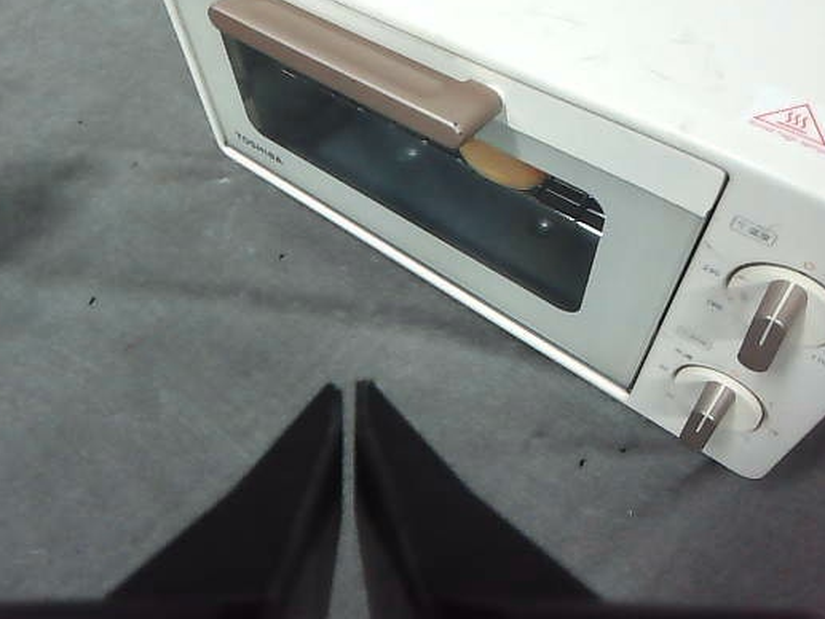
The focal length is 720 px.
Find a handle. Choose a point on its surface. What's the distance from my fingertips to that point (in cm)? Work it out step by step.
Where the fingertips would meet: pixel (350, 406), depth ≈ 12.3 cm
Handle: pixel (439, 107), depth ≈ 26.4 cm
Forward = object depth - fingertip depth = 26.4 - 12.3 = 14.1 cm
Right of the fingertips ≈ 3.4 cm
Down from the fingertips ≈ -7.6 cm
Straight-line distance = √(forward² + right² + down²) = √(14.1² + 3.4² + (-7.6)²) = 16.4 cm
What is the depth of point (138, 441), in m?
0.40
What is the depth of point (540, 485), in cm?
36.6
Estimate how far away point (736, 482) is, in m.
0.36
